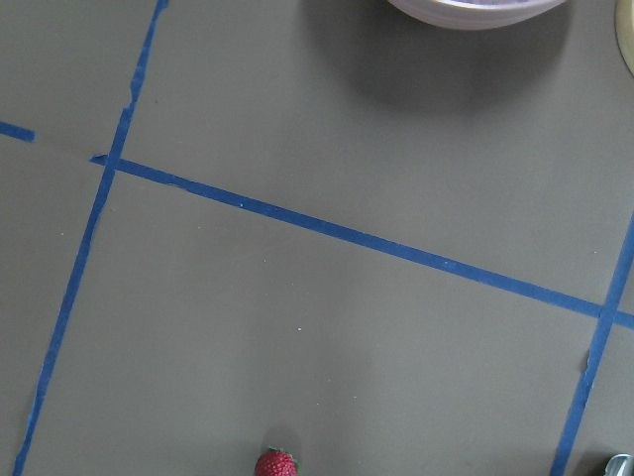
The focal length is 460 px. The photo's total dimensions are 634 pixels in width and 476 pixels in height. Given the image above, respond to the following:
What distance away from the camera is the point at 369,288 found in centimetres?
35.0

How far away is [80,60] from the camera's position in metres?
0.375

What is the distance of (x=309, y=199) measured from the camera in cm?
35.5

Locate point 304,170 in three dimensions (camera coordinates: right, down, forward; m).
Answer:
(-0.011, -0.052, 0.356)

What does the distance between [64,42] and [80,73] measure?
0.031m

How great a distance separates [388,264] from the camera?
34.9 centimetres

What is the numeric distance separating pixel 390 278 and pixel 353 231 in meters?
0.046

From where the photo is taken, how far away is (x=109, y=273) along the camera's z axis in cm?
36.8

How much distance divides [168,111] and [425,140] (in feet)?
0.668

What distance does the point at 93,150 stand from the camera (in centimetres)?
37.2

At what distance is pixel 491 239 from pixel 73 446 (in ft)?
1.206

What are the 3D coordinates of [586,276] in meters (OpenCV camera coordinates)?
(0.197, 0.029, 0.335)

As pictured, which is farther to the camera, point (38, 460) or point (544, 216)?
point (38, 460)

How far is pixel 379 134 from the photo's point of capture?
1.152 ft

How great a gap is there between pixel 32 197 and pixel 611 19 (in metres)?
0.472

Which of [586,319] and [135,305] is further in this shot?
[135,305]

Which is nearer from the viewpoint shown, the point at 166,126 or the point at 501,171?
the point at 501,171

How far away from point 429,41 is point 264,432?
0.326 m

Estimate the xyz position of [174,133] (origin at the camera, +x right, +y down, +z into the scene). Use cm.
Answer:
(-11.4, -8.2, 36.6)

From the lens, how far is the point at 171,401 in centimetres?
36.2

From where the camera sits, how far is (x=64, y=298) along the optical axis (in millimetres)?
371
